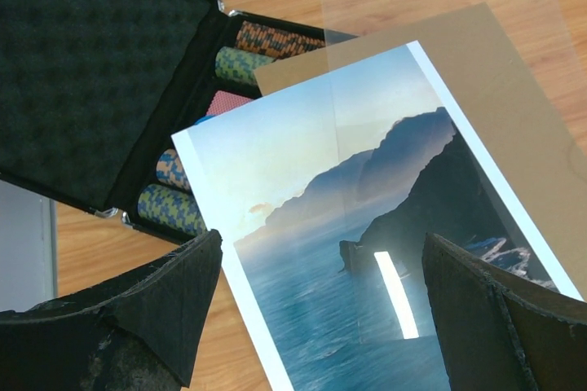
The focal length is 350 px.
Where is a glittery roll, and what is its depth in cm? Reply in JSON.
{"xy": [166, 207], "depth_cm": 35.7}
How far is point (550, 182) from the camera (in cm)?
37.0
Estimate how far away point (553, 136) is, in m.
0.386
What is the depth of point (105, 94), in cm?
35.4
